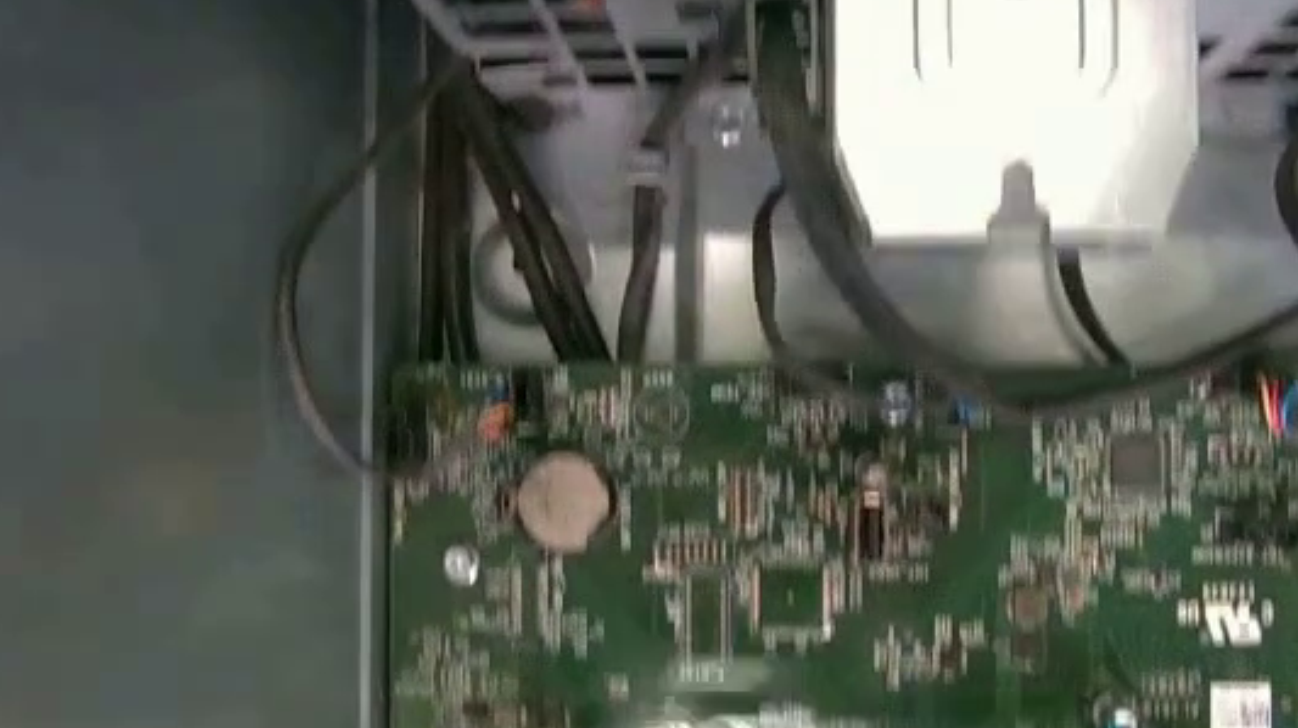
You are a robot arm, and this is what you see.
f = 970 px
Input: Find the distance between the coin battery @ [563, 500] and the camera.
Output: Looks like 20.6 centimetres.
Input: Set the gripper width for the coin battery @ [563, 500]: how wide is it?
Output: Around 2.0 centimetres, I'd say.
